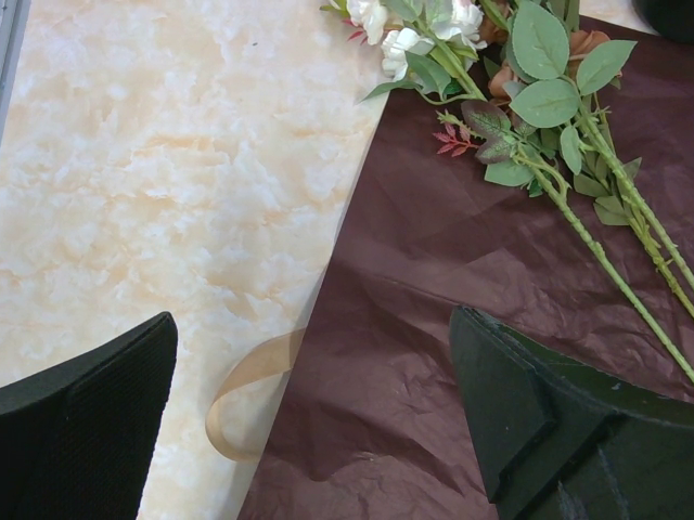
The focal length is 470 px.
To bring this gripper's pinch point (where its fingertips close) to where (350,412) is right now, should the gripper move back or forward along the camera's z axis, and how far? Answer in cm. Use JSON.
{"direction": "forward", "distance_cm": 17.8}

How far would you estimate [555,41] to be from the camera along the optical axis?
314 mm

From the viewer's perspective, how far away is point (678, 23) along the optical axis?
0.38 metres

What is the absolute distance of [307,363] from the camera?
13.11 inches

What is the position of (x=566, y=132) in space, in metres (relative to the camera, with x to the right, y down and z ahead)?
(0.152, -0.088, 0.332)

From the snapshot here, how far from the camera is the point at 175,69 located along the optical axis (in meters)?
0.37

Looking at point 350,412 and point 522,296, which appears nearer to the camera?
point 350,412

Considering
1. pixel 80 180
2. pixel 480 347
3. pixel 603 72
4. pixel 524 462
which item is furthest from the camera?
pixel 80 180

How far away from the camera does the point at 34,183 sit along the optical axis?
13.94 inches

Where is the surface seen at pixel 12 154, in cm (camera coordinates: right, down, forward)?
(-26.8, -8.5, 35.7)

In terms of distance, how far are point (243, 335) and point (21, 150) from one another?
235 millimetres

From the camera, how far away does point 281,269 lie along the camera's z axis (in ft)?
1.16

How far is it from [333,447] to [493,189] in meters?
0.23

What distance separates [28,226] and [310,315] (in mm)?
231

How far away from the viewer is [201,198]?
35.9cm

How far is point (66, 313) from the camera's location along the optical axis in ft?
1.11

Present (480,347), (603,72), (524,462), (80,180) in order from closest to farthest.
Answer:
(524,462) → (480,347) → (603,72) → (80,180)

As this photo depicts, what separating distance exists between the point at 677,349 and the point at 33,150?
51.6 centimetres

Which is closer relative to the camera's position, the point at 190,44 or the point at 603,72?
the point at 603,72

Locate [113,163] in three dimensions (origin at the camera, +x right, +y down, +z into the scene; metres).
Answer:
(-0.186, -0.077, 0.360)

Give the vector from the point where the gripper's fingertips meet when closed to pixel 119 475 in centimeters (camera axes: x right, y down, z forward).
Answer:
(-4.2, 2.9, -4.8)

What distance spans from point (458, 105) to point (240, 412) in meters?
0.28

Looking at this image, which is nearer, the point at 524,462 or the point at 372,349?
the point at 524,462

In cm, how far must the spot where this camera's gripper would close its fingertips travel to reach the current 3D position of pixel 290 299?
20.4

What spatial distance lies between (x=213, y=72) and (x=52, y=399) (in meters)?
0.35

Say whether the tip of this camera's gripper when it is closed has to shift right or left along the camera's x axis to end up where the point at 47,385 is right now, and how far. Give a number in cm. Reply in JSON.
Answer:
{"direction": "left", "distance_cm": 4.7}

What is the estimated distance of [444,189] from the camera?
365mm
